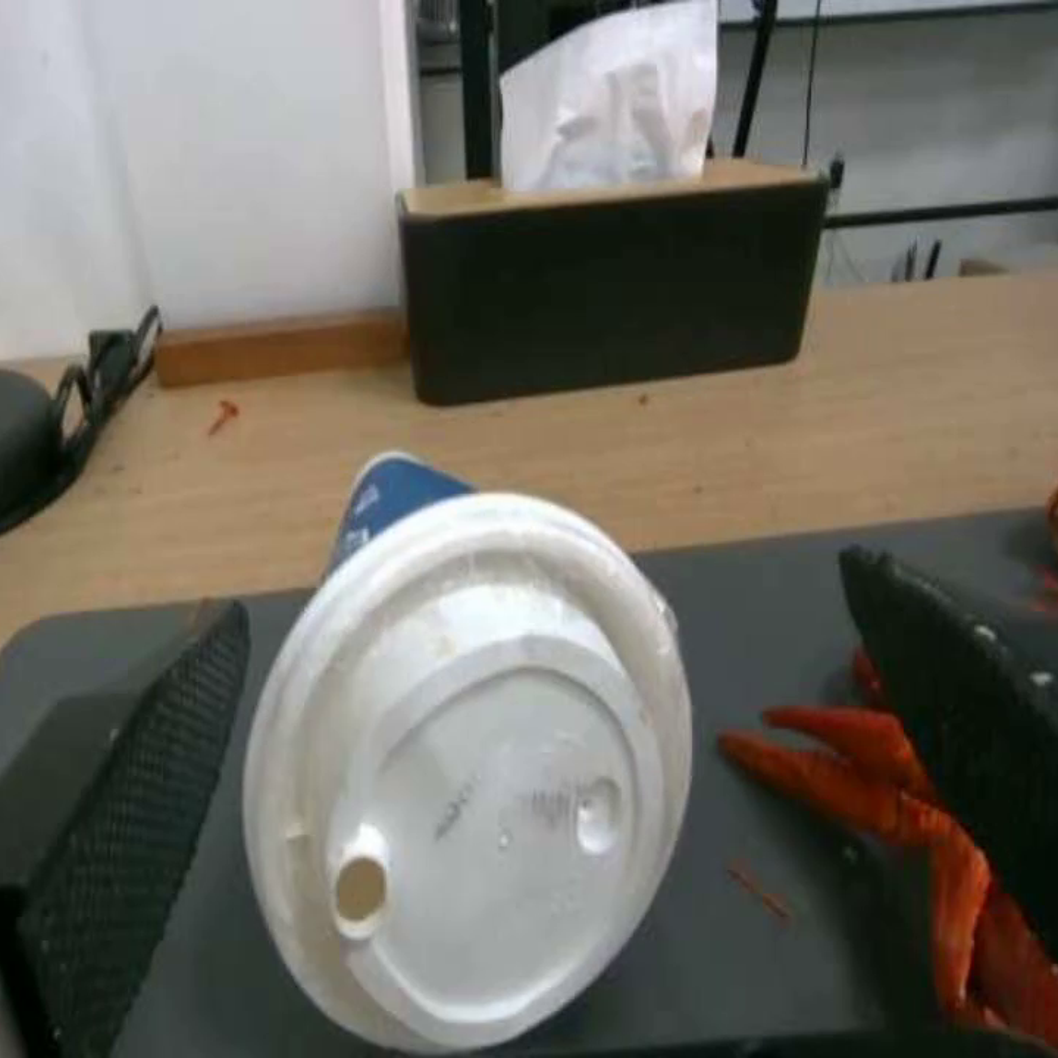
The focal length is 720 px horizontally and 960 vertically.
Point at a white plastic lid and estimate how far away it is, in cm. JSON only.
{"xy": [470, 763], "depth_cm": 12.4}
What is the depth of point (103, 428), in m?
0.400
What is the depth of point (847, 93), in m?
2.414
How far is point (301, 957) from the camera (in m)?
0.130
